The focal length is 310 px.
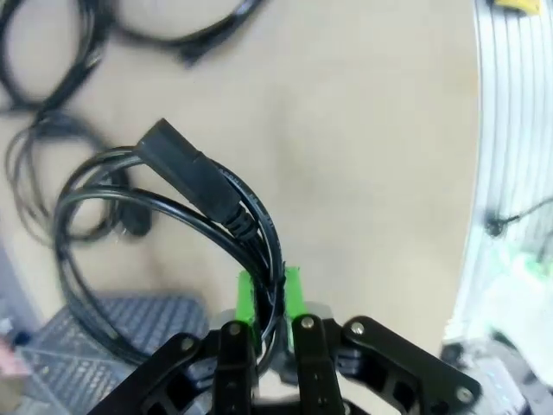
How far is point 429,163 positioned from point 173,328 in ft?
0.969

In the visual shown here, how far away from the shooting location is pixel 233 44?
23.6cm

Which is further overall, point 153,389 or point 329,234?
point 329,234

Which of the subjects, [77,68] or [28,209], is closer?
[77,68]

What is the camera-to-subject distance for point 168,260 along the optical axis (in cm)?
32.0

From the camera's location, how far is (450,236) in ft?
1.006

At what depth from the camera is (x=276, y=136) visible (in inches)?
10.52

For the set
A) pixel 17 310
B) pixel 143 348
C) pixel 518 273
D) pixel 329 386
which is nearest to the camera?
pixel 329 386

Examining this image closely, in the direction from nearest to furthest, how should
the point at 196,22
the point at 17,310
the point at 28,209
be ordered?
the point at 196,22 → the point at 28,209 → the point at 17,310

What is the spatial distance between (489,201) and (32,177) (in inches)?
25.76

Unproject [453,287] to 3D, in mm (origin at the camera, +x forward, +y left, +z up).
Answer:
(334, -215, -92)

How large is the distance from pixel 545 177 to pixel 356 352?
575mm

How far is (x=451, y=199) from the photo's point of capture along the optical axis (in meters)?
0.290

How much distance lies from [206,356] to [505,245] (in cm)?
57.2

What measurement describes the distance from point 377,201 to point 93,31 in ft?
1.027

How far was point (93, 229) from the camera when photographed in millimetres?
306

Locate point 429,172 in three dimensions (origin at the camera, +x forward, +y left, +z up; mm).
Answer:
(279, -148, 39)

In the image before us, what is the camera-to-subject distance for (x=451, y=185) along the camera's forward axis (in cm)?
28.4

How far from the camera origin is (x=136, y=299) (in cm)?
33.0

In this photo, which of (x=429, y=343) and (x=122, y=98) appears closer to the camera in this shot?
(x=122, y=98)

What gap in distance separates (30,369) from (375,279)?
1.376 feet

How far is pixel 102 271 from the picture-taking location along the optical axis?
328 mm

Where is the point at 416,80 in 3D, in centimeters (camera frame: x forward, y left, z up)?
(24.5, -12.5, 11.8)
